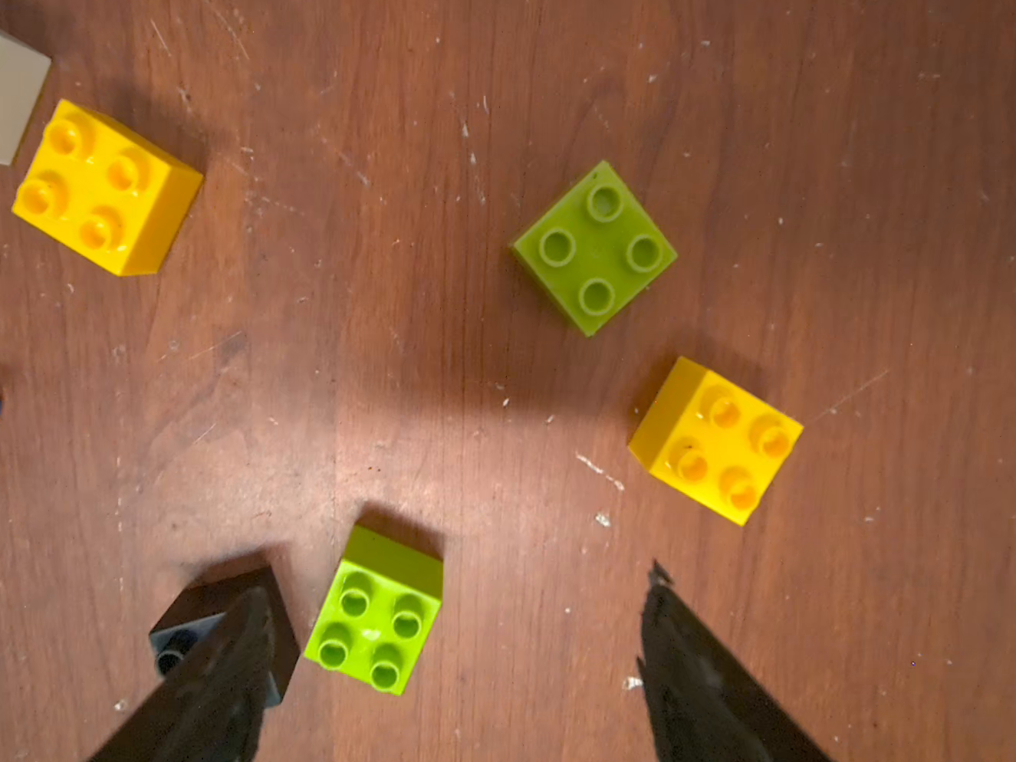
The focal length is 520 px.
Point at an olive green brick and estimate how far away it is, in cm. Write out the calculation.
Location: (593, 247)
Opposite edges: (548, 292), (642, 207)
Size in pixels = sqrt((642 - 548)^2 + (292 - 207)^2) = 127 px
Real size ≈ 3.2 cm
Distance = focal length * real size / size in pixels = 520 * 3.2 / 127 = 13.1 cm
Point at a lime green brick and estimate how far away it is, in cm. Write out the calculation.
Location: (375, 610)
Opposite edges: (329, 591), (429, 632)
Size in pixels = sqrt((429 - 329)^2 + (632 - 591)^2) = 108 px
Real size ≈ 3.0 cm
Distance = focal length * real size / size in pixels = 520 * 3.0 / 108 = 14.4 cm
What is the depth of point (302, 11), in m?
0.146
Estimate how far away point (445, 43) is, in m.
0.147
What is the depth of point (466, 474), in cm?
16.3
